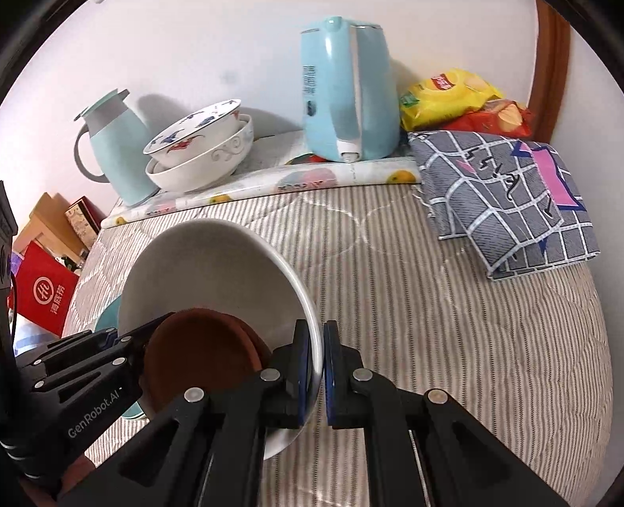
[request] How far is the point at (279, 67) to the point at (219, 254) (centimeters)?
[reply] 39 cm
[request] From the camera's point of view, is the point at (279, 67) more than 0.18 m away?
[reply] yep
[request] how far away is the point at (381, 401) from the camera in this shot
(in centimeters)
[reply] 6 cm
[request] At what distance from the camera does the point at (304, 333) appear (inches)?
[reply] 4 in
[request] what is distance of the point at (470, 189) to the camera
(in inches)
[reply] 8 in
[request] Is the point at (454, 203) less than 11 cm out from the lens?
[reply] nope
